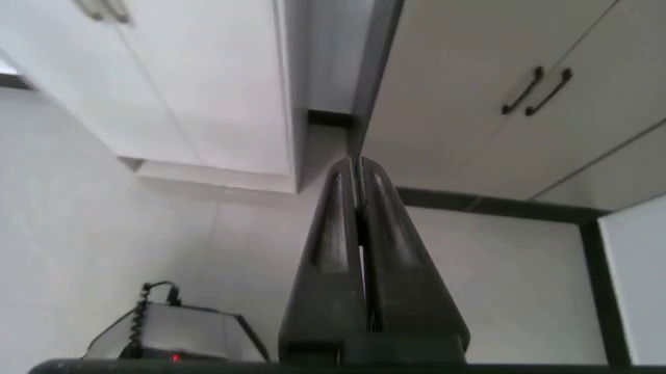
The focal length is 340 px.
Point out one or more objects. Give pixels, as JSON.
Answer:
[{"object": "white cabinet", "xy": [198, 83]}, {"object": "dark cabinet", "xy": [489, 94]}]

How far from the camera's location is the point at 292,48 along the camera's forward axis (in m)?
0.688
